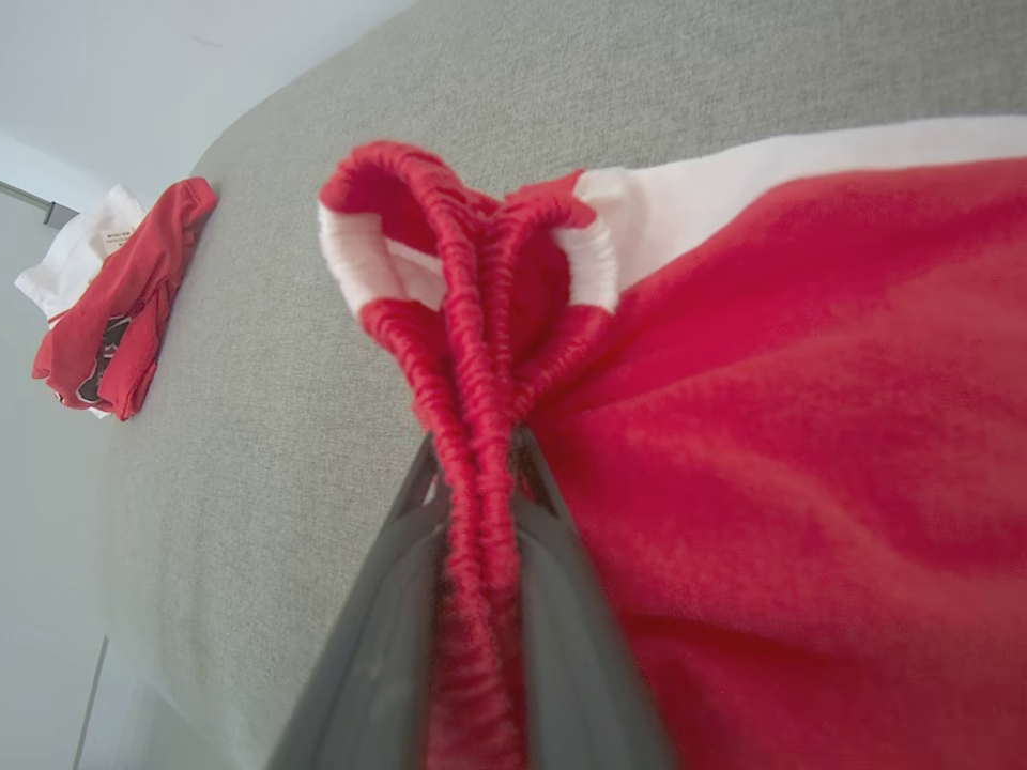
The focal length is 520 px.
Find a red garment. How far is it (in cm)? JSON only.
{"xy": [98, 349], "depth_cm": 40.1}
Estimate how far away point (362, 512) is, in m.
0.22
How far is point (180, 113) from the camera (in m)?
0.71
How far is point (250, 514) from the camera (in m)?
0.28
